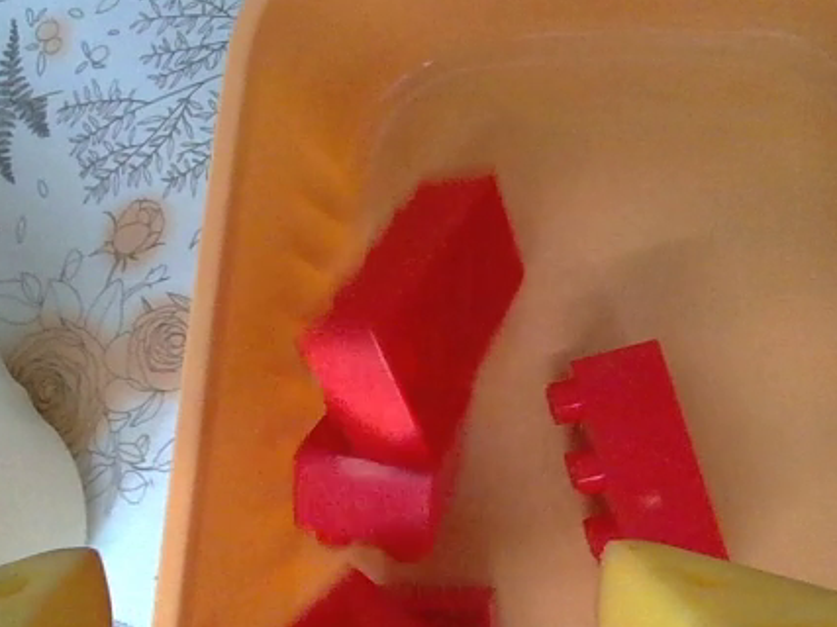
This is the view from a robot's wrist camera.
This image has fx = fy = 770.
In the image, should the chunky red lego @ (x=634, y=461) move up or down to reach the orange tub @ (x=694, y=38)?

Up

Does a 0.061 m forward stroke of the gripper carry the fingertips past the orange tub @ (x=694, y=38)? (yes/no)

No

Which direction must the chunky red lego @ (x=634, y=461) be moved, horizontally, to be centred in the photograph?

Left

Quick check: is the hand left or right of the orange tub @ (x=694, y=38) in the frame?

Left

